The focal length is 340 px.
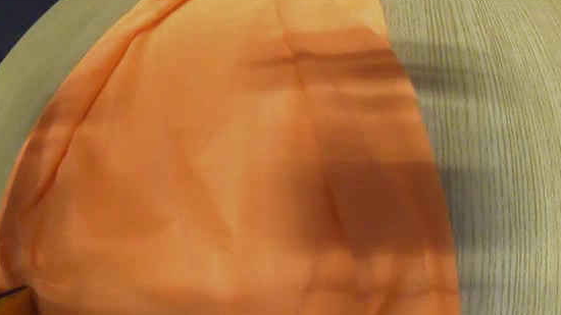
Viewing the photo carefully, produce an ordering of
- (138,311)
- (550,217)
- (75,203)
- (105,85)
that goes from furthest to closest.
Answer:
(105,85)
(75,203)
(138,311)
(550,217)

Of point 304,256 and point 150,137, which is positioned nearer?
point 304,256

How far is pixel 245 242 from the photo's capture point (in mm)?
129

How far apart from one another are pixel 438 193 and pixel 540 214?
0.051 m

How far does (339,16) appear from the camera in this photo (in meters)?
0.182

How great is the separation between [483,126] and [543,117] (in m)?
0.039

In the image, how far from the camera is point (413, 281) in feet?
0.356

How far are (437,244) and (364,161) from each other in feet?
0.160

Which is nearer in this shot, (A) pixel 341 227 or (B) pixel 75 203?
(A) pixel 341 227

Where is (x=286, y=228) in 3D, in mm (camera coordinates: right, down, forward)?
(2, 32, 128)

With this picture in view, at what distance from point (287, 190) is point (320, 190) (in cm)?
1.4

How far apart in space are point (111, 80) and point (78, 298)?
0.486 ft

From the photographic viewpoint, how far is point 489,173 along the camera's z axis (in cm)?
12.4

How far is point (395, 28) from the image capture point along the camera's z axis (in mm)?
179

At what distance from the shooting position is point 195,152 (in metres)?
0.154

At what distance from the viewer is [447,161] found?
0.131 meters

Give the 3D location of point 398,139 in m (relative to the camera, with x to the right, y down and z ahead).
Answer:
(0.050, -0.011, 0.137)

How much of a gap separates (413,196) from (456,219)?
22 millimetres

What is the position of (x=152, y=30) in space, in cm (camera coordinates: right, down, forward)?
(-9.6, -11.0, 21.0)

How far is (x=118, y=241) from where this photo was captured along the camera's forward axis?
0.474ft

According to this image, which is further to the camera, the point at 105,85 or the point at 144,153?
the point at 105,85

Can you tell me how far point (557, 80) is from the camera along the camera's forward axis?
0.140 metres

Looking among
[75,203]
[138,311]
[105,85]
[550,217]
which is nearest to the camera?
[550,217]
